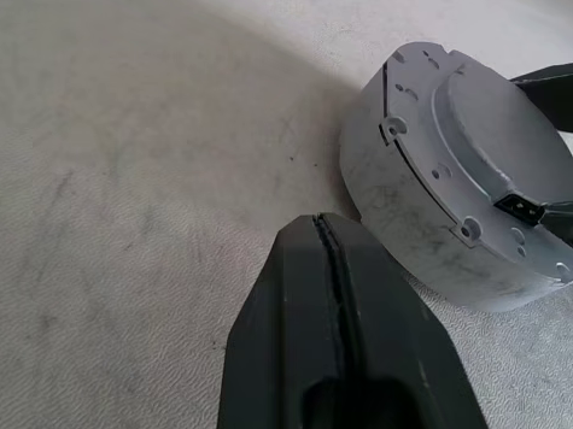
Q: What's the z-distance of point 364,323 from the camera?
A: The distance from the camera to point 364,323 comes out to 6.5 centimetres.
Q: What's the z-distance of point 547,275 from the camera?
A: The distance from the camera to point 547,275 comes out to 13.6 centimetres.
Q: What's the z-distance of point 409,78 from the camera?
A: The distance from the camera to point 409,78 comes out to 16.5 centimetres.
Q: What's the z-distance of point 313,136 from the camera?
A: The distance from the camera to point 313,136 comes out to 17.8 centimetres.
Q: What's the z-distance of point 198,253 from the camera?
A: The distance from the camera to point 198,253 comes out to 12.7 centimetres.
Q: What's the z-distance of point 110,53 from the camera?
A: The distance from the camera to point 110,53 comes out to 15.3 centimetres.
